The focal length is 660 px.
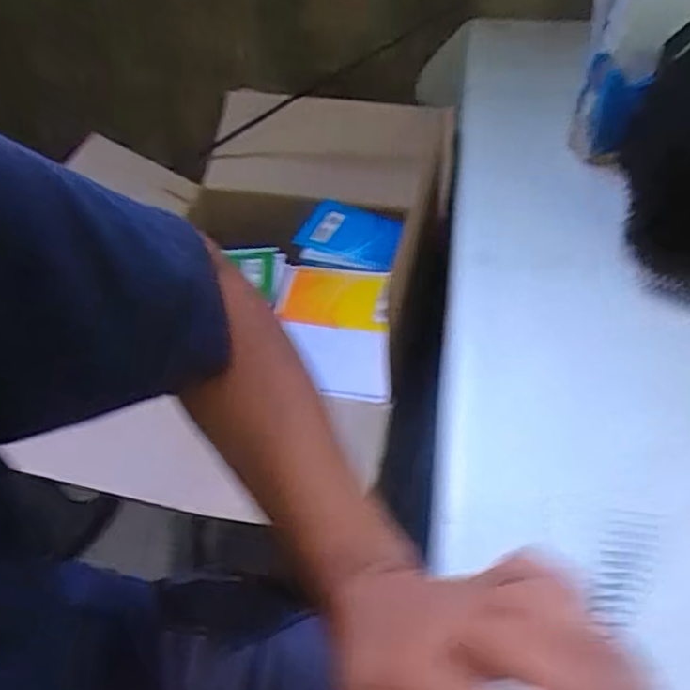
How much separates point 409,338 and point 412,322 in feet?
0.073

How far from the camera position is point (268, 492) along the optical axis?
341 mm

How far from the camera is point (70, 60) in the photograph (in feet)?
3.660

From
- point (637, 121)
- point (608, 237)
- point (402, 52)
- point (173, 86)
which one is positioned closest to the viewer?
point (608, 237)

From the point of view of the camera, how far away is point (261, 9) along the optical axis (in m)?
0.993

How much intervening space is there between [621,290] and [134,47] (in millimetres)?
909

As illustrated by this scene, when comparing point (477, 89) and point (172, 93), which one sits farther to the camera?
point (172, 93)

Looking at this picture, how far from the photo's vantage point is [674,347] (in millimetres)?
459

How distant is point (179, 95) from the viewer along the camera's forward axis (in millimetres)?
1090

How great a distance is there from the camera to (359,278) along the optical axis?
68.8 centimetres

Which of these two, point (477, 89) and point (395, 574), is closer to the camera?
point (395, 574)

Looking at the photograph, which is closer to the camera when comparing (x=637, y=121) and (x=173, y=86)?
(x=637, y=121)

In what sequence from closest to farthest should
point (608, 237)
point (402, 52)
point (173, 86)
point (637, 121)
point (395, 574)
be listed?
1. point (395, 574)
2. point (608, 237)
3. point (637, 121)
4. point (402, 52)
5. point (173, 86)

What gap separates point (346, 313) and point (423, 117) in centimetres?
26.5

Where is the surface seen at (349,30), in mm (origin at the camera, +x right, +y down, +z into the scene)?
(8, -489, 996)

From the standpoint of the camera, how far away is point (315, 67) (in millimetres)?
1048

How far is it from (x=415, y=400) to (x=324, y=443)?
467 millimetres

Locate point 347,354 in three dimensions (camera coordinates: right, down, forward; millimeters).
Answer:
(3, 9, 655)

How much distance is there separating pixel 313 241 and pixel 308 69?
0.455m

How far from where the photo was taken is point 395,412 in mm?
810

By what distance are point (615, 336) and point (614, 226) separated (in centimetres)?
10.1

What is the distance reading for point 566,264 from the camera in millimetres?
519

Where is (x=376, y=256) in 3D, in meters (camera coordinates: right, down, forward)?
(0.035, -0.096, 0.709)
